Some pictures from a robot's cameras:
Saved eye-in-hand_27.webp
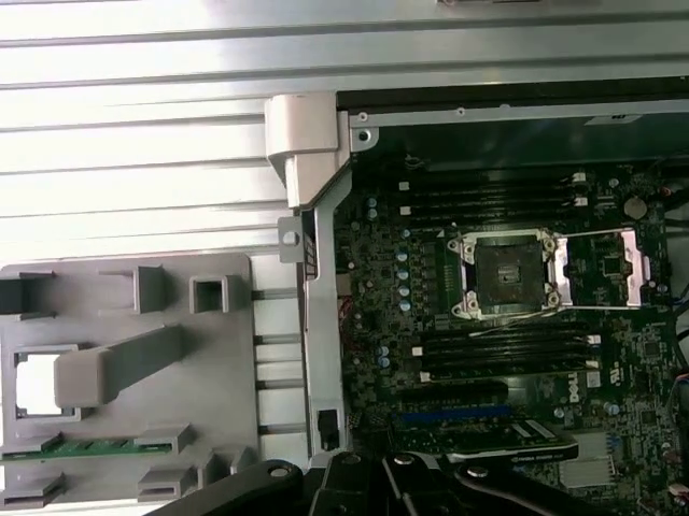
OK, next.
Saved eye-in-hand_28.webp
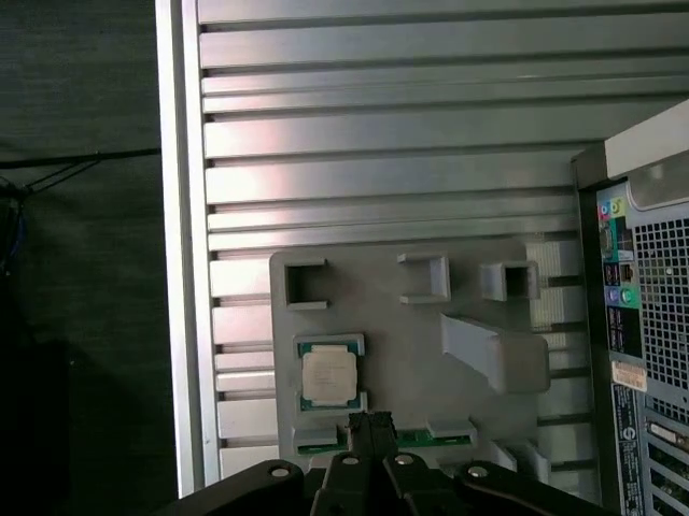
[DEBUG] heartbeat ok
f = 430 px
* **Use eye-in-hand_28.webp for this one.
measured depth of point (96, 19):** 123.3 cm
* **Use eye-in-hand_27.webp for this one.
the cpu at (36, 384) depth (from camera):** 35.1 cm
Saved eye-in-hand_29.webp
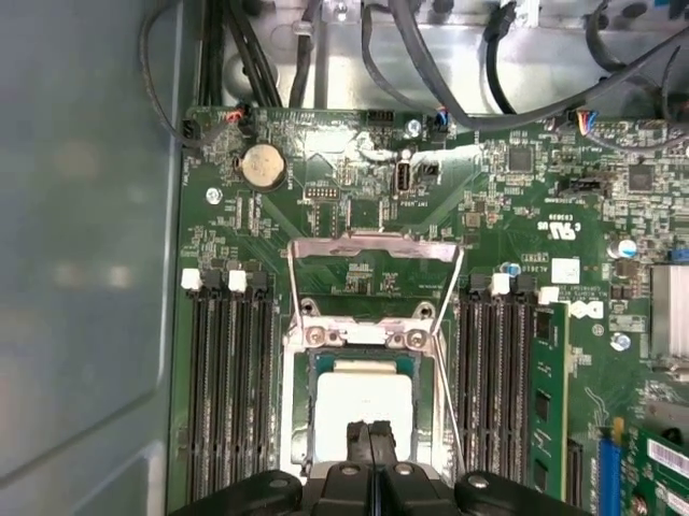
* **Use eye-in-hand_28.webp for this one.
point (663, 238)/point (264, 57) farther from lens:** point (264, 57)
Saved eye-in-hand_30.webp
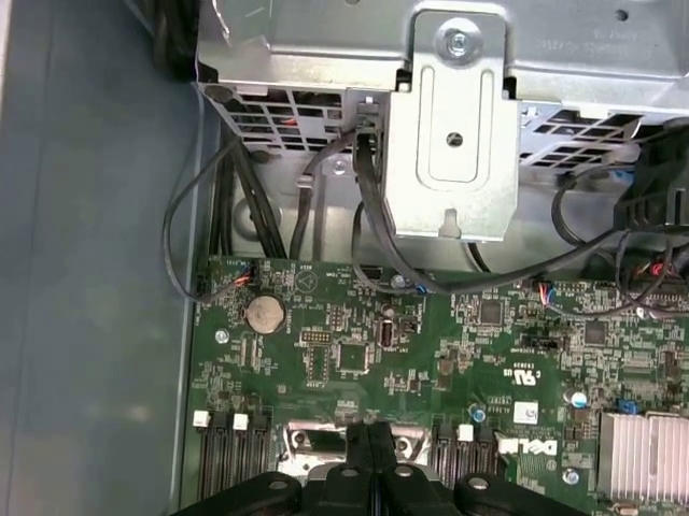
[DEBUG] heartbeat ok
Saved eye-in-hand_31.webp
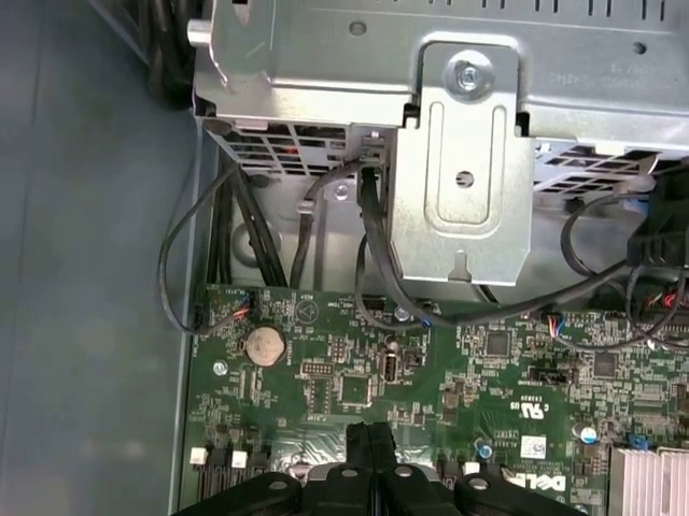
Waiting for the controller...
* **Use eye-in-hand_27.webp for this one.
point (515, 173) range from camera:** 36.5 cm
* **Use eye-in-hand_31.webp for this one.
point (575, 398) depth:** 22.5 cm
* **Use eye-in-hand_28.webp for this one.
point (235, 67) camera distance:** 37.3 cm
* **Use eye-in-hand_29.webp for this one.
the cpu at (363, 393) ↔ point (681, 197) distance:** 17.9 cm
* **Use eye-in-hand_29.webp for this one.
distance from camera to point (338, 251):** 20.1 cm
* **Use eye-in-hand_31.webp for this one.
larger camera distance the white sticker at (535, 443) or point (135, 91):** the white sticker at (535, 443)
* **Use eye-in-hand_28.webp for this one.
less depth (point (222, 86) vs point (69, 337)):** point (222, 86)
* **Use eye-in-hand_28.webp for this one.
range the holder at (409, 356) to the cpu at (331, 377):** 6.9 cm
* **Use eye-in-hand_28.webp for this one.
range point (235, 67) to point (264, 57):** 2.7 cm
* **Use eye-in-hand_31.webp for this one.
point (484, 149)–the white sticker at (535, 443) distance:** 16.4 cm
